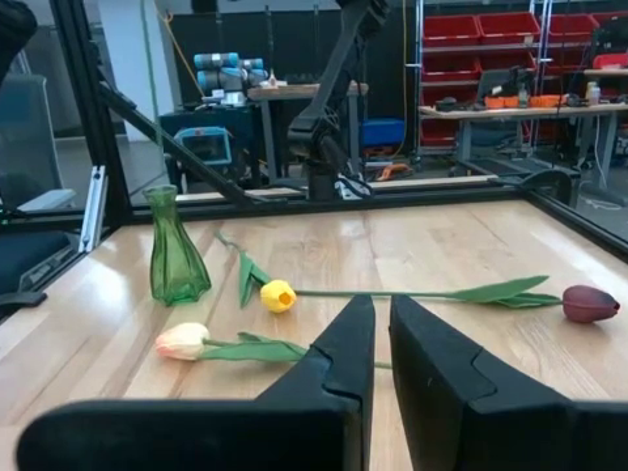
[request] Distance from pixel (543,251) to pixel (117,329)? Measure in mm.
[reply] Around 519 mm.
[request] In this image, is pixel (492,315) over 700 mm away from the camera?
[reply] no
[request] Please report the distance between the lens and pixel (543,251). Measure in mm.
[reply] Approximately 538 mm.
[request] Give the depth of pixel (474,20) relative to the camera. Measure in mm.
[reply] Depth: 3718 mm.
[request] Pixel (626,179) or pixel (117,329): which one is nearer the camera?
[reply] The closer one is pixel (117,329).
[request] i need the depth for pixel (517,377)
Measure in mm.
[reply] Roughly 62 mm from the viewpoint.
[request] Report the point-to-point distance between pixel (492,315) and pixel (626,179). Measure in mm.
[reply] Best guess: 4132 mm.
[request] Estimate the camera's range to pixel (551,25). Measure in mm.
[reply] I'd say 3739 mm.
